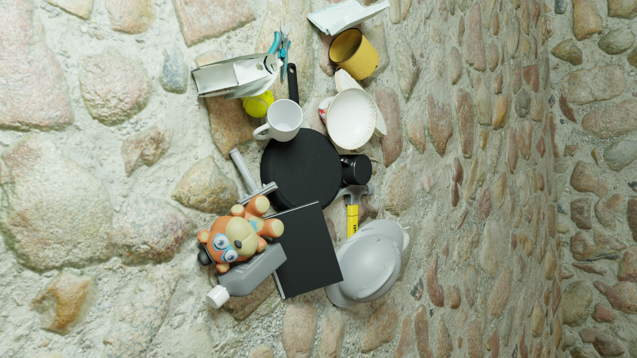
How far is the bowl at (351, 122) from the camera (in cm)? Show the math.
Opposite edges: (351, 88), (351, 149)
True size ≈ 14.5 cm
Size in the image = 149 − 88 = 61 px
Focal length ≈ 460 px
Distance from the camera = focal length × true size / size in the image = 460 × 14.5 / 61 = 109.3 cm
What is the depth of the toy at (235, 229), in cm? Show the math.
Opposite edges: (202, 264), (278, 218)
True size ≈ 17.6 cm
Size in the image = √((278 − 202)² + (264 − 218)²) = 89 px
Distance from the camera = focal length × true size / size in the image = 460 × 17.6 / 89 = 91.0 cm
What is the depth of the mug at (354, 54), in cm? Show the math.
Opposite edges: (337, 34), (370, 75)
True size ≈ 13.3 cm
Size in the image = √((370 − 337)² + (75 − 34)²) = 53 px
Distance from the camera = focal length × true size / size in the image = 460 × 13.3 / 53 = 115.4 cm
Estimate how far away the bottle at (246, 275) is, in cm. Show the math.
Opposite edges: (206, 298), (285, 254)
True size ≈ 18.5 cm
Size in the image = √((285 − 206)² + (298 − 254)²) = 90 px
Distance from the camera = focal length × true size / size in the image = 460 × 18.5 / 90 = 94.6 cm
